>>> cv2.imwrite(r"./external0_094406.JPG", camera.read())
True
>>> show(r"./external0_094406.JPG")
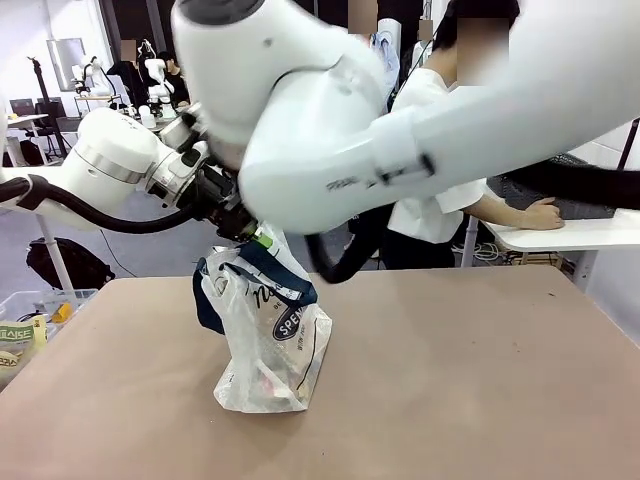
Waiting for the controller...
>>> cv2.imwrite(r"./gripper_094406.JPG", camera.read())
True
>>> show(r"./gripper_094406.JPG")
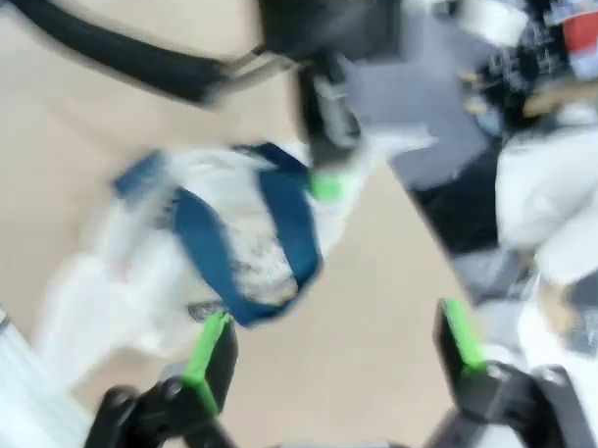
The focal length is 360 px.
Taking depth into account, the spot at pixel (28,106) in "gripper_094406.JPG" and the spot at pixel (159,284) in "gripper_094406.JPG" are 31 cm apart.
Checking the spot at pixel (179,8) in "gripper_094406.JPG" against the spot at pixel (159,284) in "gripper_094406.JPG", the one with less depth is the spot at pixel (159,284) in "gripper_094406.JPG".
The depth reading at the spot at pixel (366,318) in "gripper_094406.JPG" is 57 cm.
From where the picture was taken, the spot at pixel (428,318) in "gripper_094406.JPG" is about 63 cm away.
